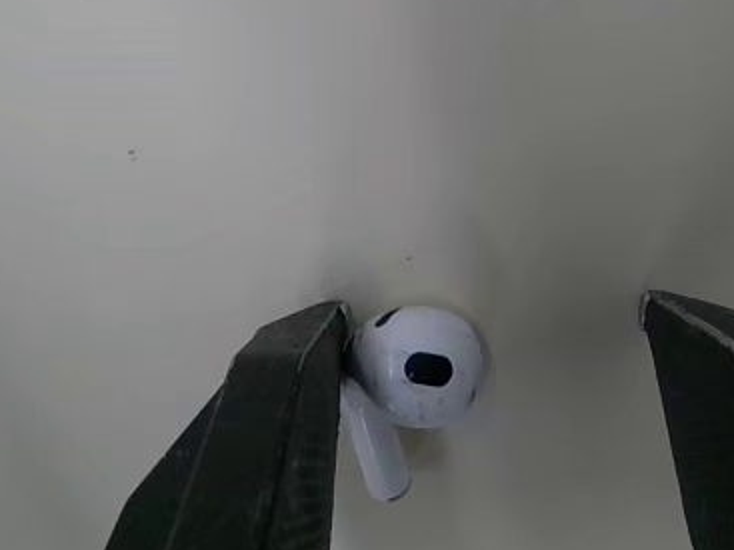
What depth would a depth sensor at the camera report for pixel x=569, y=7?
0.088 metres.

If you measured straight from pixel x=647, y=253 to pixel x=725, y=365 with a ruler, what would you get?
0.026 metres.

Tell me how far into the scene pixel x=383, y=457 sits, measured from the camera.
0.107 metres.

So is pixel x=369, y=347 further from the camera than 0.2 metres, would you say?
Nope.

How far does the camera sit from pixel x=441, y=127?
0.094 metres.

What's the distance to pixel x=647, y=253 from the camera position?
0.098 metres.

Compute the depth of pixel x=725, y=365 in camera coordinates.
0.075 metres.

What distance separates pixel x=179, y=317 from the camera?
0.107 metres.

